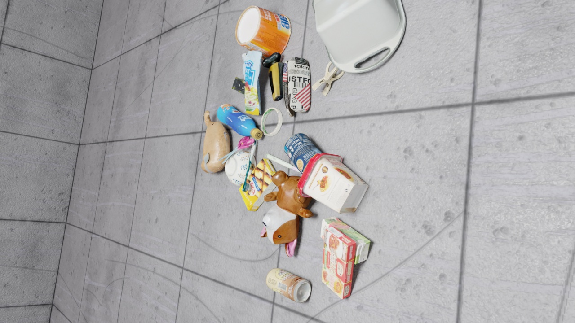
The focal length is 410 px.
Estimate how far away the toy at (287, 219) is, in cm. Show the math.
Edge pixels: (299, 176), (274, 244)
Actual size ≈ 18.6 cm
Apparent size = √((299 − 274)² + (244 − 176)²) = 72 px
Depth = focal length × actual size ÷ apparent size = 410 × 18.6 ÷ 72 = 105.9 cm
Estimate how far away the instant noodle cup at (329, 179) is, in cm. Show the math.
Edge pixels: (304, 167), (364, 195)
Actual size ≈ 15.3 cm
Apparent size = √((364 − 304)² + (195 − 167)²) = 66 px
Depth = focal length × actual size ÷ apparent size = 410 × 15.3 ÷ 66 = 95.0 cm
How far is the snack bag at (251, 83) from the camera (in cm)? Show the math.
Edge pixels: (251, 50), (251, 115)
Actual size ≈ 19.8 cm
Apparent size = 115 − 50 = 65 px
Depth = focal length × actual size ÷ apparent size = 410 × 19.8 ÷ 65 = 124.9 cm
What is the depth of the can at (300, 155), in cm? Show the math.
Edge pixels: (288, 139), (309, 160)
Actual size ≈ 7.7 cm
Apparent size = √((309 − 288)² + (160 − 139)²) = 30 px
Depth = focal length × actual size ÷ apparent size = 410 × 7.7 ÷ 30 = 105.2 cm
